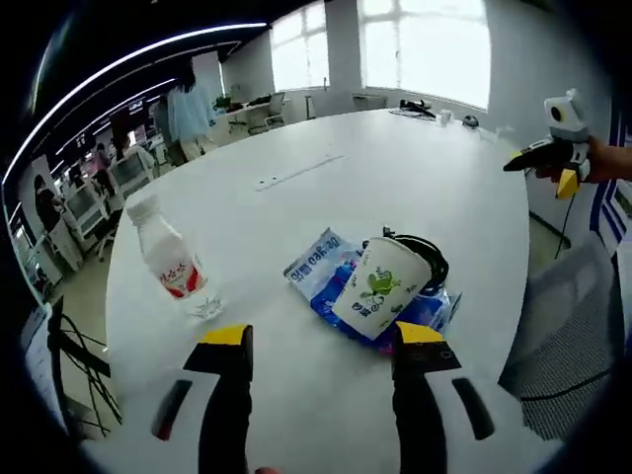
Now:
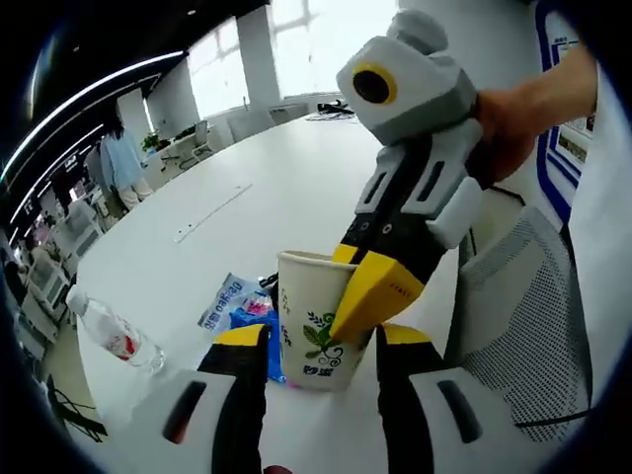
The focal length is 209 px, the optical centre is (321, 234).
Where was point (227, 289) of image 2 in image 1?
[324, 243]
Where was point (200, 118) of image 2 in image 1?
[276, 90]
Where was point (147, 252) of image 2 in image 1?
[220, 194]
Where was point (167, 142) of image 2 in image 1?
[239, 106]
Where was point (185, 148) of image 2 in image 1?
[256, 115]
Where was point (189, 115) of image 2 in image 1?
[264, 85]
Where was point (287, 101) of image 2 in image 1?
[369, 91]
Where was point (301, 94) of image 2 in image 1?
[383, 87]
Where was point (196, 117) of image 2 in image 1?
[271, 88]
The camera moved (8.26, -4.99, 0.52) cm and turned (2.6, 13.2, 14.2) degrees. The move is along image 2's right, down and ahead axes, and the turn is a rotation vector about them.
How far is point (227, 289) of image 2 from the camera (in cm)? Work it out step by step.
Same point in image 1: (324, 243)
Lens distortion: too large to triangulate
Estimated depth ≈ 28.0 cm
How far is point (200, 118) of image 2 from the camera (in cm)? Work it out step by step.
Same point in image 1: (276, 90)
Lens distortion: too large to triangulate
Estimated depth ≈ 349.5 cm
